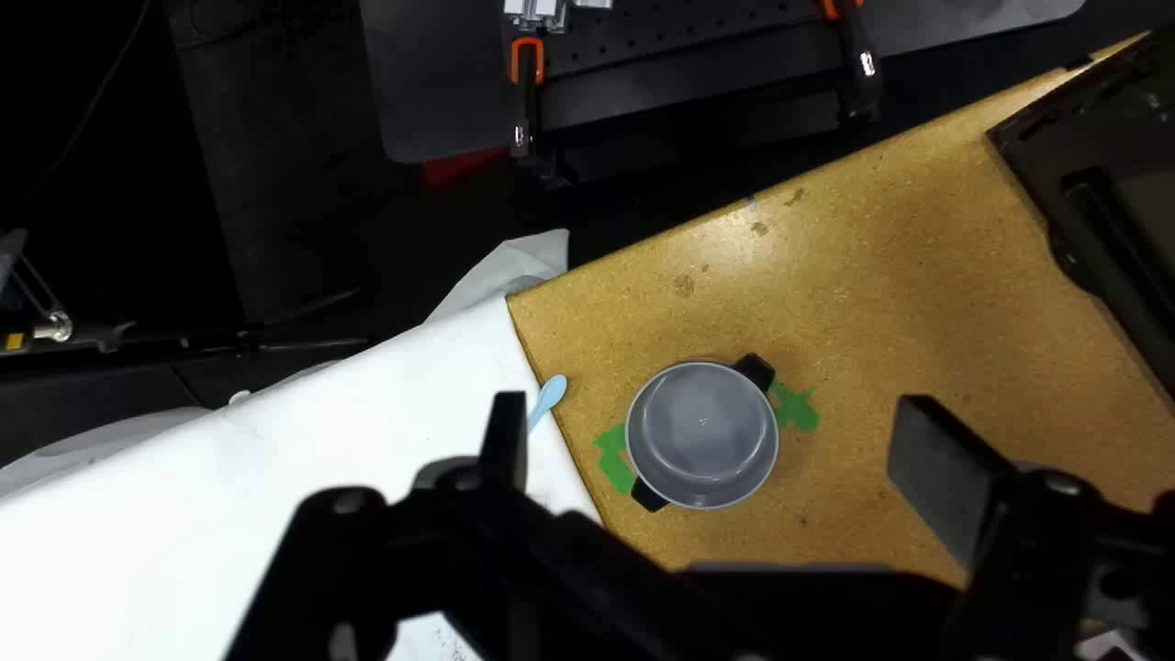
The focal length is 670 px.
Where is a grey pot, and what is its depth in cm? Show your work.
Pixel: (699, 431)
Edge pixels: (624, 435), (778, 435)
Span in the image = 778 − 624 = 154 px
Actual span ≈ 13.1 cm
Depth = focal length × actual span ÷ span in the image = 670 × 13.1 ÷ 154 = 57.0 cm
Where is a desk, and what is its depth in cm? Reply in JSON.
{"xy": [919, 259], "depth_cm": 56.4}
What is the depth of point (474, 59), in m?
0.63
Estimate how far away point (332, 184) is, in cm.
152.8
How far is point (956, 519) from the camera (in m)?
0.13
